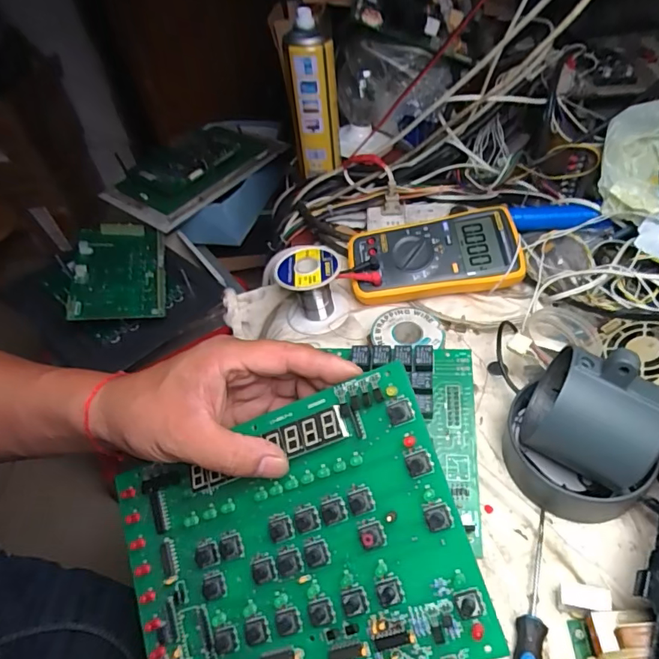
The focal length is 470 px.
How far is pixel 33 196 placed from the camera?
1.458m

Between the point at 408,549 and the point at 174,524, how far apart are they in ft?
0.509

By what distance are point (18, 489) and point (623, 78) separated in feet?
4.429

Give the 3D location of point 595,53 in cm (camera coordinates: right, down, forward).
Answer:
(33.9, -35.2, 55.9)

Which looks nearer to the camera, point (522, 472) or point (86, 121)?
point (522, 472)

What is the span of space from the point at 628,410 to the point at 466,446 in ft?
0.390

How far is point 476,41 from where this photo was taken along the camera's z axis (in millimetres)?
713

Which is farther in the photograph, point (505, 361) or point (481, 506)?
point (505, 361)

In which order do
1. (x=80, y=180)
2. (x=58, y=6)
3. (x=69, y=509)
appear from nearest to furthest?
1. (x=69, y=509)
2. (x=58, y=6)
3. (x=80, y=180)

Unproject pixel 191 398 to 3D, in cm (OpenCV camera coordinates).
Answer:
(-7.9, 4.0, 28.6)

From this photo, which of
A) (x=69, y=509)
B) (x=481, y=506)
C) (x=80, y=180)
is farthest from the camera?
(x=80, y=180)

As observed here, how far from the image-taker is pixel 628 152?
0.490m

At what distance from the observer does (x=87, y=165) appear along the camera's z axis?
5.563 feet

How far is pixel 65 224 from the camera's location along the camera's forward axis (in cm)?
154.2

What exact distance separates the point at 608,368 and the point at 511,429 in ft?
0.326

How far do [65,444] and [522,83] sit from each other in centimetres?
61.0

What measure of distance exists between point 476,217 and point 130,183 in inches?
25.65

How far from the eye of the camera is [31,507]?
1113mm

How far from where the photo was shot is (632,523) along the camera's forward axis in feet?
1.079

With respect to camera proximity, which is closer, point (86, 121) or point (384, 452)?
point (384, 452)

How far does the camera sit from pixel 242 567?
30.1cm

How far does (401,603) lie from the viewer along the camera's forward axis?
0.260 m

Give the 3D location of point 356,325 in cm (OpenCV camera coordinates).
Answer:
(2.9, -0.5, 48.4)
